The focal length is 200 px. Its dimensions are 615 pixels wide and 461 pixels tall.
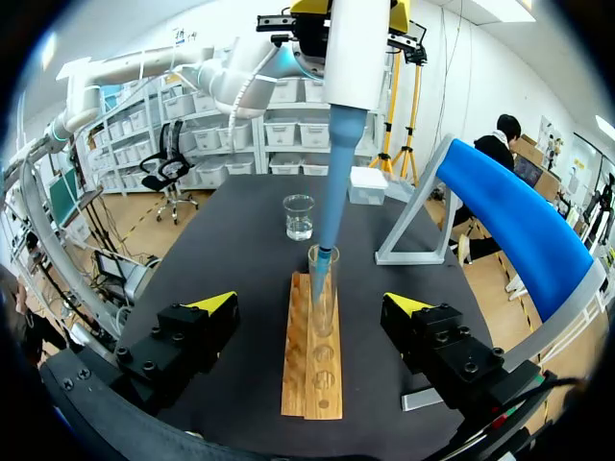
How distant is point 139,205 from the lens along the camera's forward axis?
2.016 m

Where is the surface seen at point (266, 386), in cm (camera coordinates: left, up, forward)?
(6.1, -22.0, 20.5)

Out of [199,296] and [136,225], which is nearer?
[199,296]

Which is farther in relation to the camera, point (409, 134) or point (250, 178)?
point (409, 134)

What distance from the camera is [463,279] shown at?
0.339m

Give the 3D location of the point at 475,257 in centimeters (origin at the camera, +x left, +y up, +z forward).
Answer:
(-135.1, -27.7, 125.4)

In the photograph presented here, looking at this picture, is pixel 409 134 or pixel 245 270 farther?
pixel 409 134

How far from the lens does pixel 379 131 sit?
6.326 ft

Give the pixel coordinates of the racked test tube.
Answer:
(323, 299)

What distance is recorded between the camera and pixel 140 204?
2.029 meters

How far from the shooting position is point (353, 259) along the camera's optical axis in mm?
401

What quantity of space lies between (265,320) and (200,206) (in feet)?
6.631

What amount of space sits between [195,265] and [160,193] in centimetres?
267.4

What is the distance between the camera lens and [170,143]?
1.537 meters

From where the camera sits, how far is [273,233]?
46.3 cm

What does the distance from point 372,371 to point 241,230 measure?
40.7cm

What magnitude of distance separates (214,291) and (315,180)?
1.646ft

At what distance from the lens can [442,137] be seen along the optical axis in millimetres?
1975
